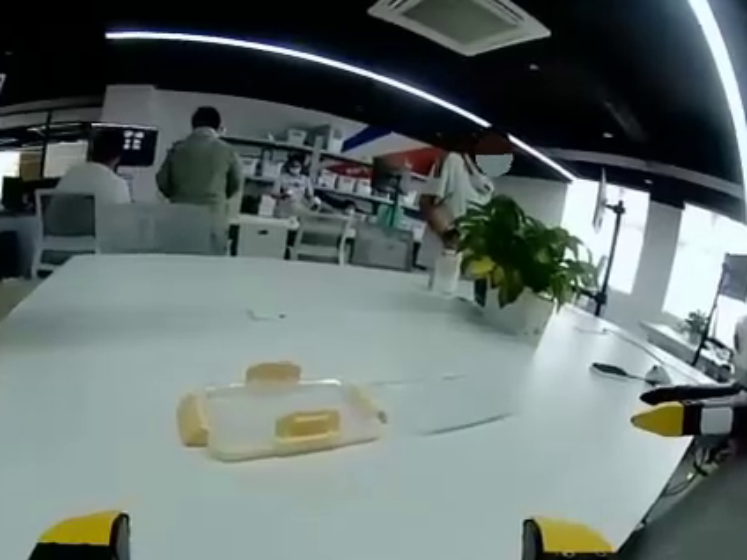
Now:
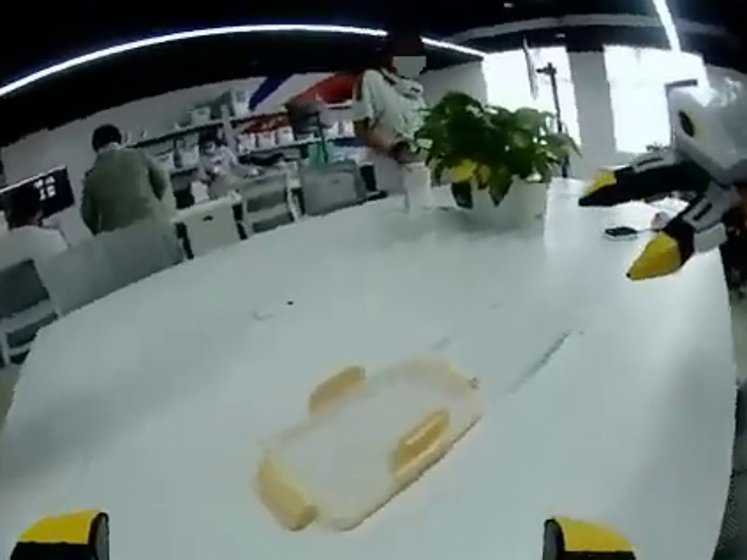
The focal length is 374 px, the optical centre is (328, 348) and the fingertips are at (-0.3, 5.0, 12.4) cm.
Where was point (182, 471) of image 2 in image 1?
[132, 384]
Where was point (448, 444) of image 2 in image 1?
[337, 444]
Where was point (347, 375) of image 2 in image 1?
[285, 368]
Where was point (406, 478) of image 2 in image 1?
[289, 448]
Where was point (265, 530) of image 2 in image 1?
[165, 440]
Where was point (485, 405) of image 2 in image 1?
[386, 434]
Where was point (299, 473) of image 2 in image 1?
[208, 408]
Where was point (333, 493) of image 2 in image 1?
[228, 436]
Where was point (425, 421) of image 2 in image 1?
[318, 412]
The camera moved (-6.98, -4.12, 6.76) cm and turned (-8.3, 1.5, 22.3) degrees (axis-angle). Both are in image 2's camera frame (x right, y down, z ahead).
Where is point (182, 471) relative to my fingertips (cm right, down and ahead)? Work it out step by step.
Match in image 1: (132, 384)
Lens distortion: large, but it mostly cancels out here
Corrected for the turn = (132, 384) rotated by (8.3, -1.5, -22.3) degrees = (141, 404)
Parallax in y = 404 - 471 = -67 px
Pixels from centre = 404 - 348 = 56 px
Depth = (focal length × move down - pixels from centre × move ahead) / parallax = (374 × (-4.12) - 56 × 6.76) / (-67) = (-1540.88 - 378.56) / (-67) = -1919.44 / (-67) = 28.6 cm
Right of the camera ≈ -12.4 cm
Down from the camera ≈ 10.4 cm
Offset = (right, down, depth) - fingertips = (-12.4, 10.4, 28.6) - (-0.3, 5.0, 12.4) = (-12.1, 5.4, 16.2) cm
Between the fingers? no
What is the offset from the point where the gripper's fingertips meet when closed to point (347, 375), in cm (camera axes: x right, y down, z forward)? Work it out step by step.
Match in image 1: (285, 368)
Lens distortion: small
Corrected for the turn = (285, 368) rotated by (8.3, -1.5, -22.3) degrees = (276, 332)
Parallax in x = 276 - 347 = -71 px
Pixels from centre = 276 - 328 = -52 px
Depth = (focal length × move right - pixels from centre × move ahead) / parallax = (374 × (-6.98) - (-52) × 6.76) / (-71) = (-2610.52 - (-351.52)) / (-71) = -2259 / (-71) = 31.8 cm
Right of the camera = (x - centre x) × depth / focal length = (347 - 328) × 31.8 / 374 = 1.6 cm
Down from the camera = (y - centre y) × depth / focal length = (375 - 348) × 31.8 / 374 = 2.3 cm
Offset = (right, down, depth) - fingertips = (1.6, 2.3, 31.8) - (-0.3, 5.0, 12.4) = (1.9, -2.7, 19.4) cm
Between the fingers? no
